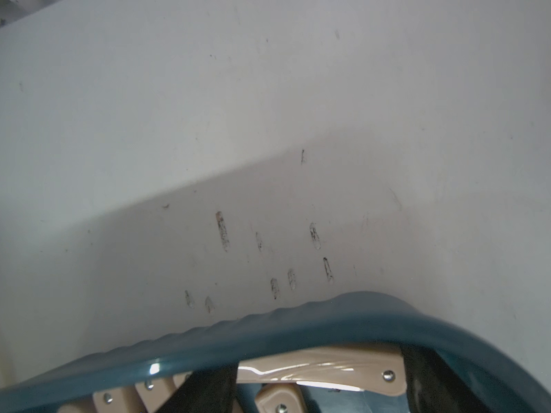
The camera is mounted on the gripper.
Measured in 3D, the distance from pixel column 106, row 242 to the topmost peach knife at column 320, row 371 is 5.6 inches.
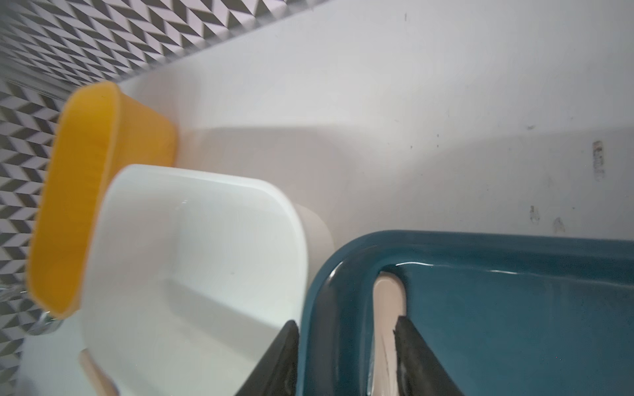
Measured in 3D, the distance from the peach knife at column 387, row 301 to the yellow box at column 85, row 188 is 17.3 inches.
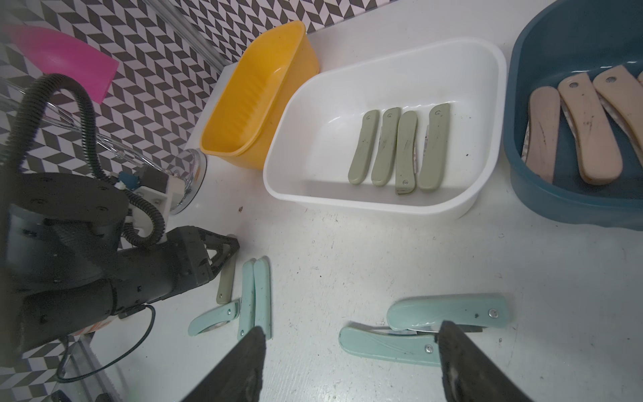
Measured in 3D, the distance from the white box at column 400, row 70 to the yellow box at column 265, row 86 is 13.8 inches.
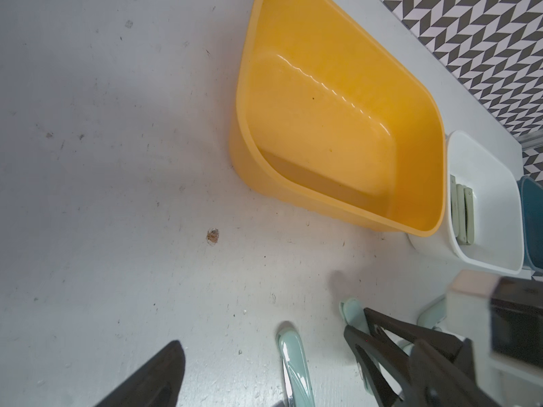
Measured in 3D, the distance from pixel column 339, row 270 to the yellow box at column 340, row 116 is 7.0 inches.
